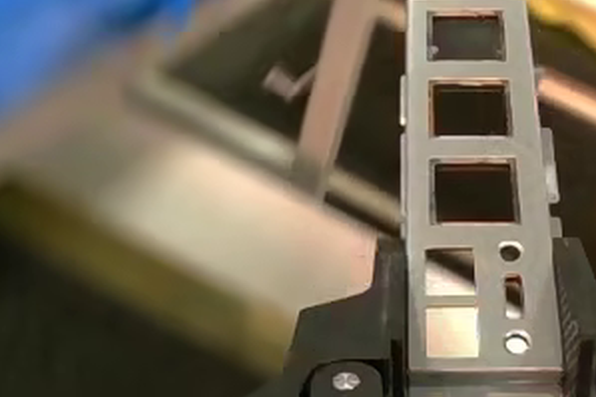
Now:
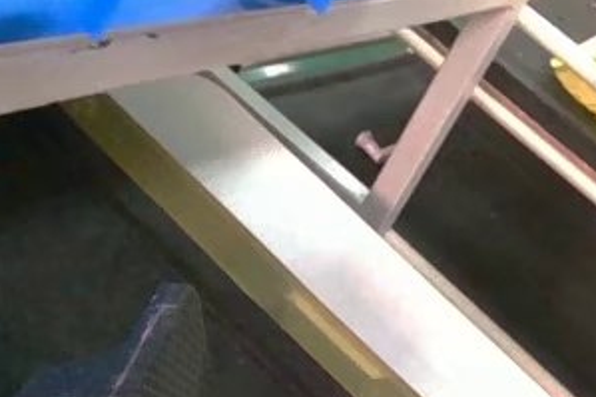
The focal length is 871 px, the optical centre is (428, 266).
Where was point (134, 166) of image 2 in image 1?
[34, 227]
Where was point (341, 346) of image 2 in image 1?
hidden
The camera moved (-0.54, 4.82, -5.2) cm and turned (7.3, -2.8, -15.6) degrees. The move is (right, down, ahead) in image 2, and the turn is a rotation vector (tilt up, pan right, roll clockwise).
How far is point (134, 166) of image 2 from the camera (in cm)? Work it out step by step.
Same point in image 1: (34, 227)
Lens distortion: small
Without the rotation = (34, 227) rotated by (-7.3, 2.8, 15.6) degrees = (95, 240)
Parallax in y = 240 - 166 = 74 px
Pixels from centre = 240 - 266 = -26 px
Depth = (focal length * move down - pixels from centre * move ahead) / parallax = (871 * 4.82 - (-26) * (-5.2)) / 74 = (4198.22 - 135.2) / 74 = 4063.02 / 74 = 54.9 cm
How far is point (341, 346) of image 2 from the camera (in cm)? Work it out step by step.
Same point in image 1: hidden, so can't triangulate
Estimated depth ~ 54.7 cm
